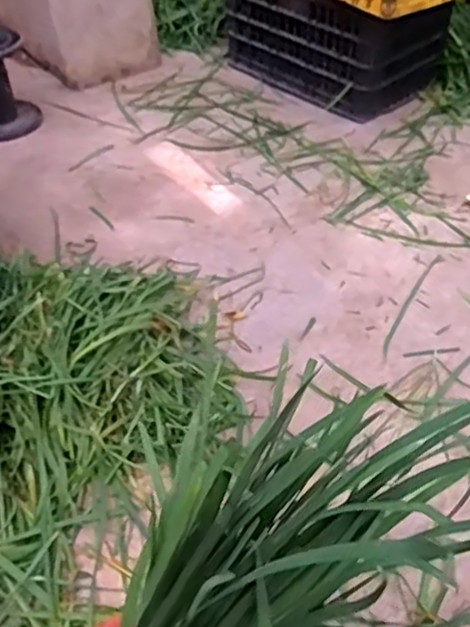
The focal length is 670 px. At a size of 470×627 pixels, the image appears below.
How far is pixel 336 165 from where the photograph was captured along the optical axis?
1.34m

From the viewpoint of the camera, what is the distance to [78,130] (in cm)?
145.9

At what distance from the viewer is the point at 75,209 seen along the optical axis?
1280mm

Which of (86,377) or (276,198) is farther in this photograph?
(276,198)

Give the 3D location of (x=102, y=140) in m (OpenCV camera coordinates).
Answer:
(-0.272, -0.355, 1.427)

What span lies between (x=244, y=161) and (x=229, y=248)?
271mm

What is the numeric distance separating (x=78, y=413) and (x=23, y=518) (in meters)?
0.14

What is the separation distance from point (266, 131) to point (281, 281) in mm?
464

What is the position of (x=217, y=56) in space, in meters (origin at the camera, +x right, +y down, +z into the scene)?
(-0.040, -0.615, 1.664)

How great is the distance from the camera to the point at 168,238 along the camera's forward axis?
1223 millimetres

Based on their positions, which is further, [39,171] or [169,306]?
[39,171]

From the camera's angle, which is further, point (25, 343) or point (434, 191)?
point (434, 191)

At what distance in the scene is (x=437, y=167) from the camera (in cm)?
133.0

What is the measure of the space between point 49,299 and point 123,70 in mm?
872

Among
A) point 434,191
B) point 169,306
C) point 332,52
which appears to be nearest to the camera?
point 169,306

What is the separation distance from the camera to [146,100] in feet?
5.08

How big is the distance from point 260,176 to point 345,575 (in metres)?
1.10

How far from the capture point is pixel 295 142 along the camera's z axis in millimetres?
1414

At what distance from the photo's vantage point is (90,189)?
1329 mm

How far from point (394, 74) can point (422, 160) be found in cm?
19.4

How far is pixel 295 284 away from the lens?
1.11 metres

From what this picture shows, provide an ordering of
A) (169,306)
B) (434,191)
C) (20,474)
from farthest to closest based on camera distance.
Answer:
(434,191)
(169,306)
(20,474)

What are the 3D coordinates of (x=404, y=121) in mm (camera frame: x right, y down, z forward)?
(364, -407, 1443)
